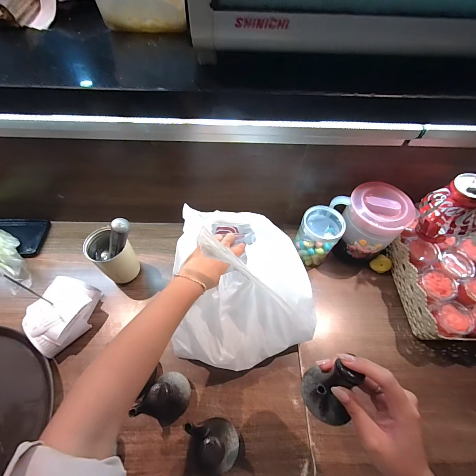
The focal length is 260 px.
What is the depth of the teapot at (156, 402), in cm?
40.9
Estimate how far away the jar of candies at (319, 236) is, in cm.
56.7
